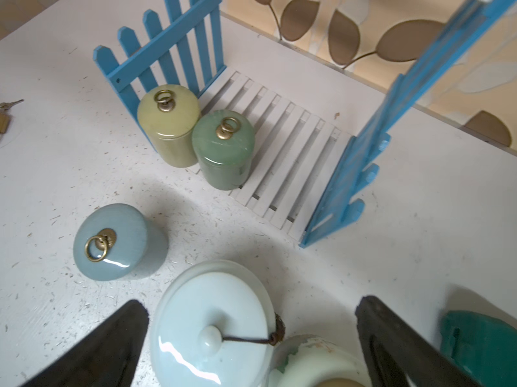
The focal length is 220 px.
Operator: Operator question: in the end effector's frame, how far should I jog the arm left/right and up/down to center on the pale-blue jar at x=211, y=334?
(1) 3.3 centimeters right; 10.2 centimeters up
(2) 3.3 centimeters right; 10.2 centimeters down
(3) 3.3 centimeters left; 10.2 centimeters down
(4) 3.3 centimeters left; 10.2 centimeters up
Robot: 3
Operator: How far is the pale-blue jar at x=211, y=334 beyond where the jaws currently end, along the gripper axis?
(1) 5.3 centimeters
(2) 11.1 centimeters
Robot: 1
